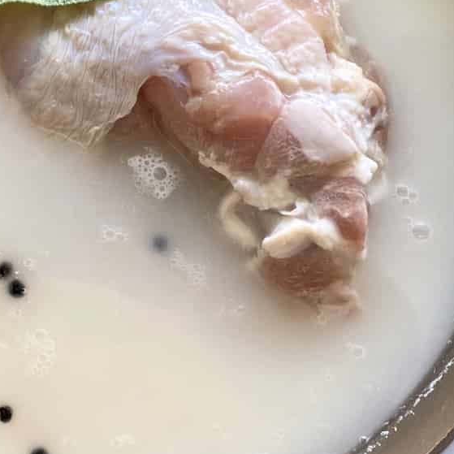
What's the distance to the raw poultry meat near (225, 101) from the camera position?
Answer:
It's roughly 46.5 centimetres from the lens.
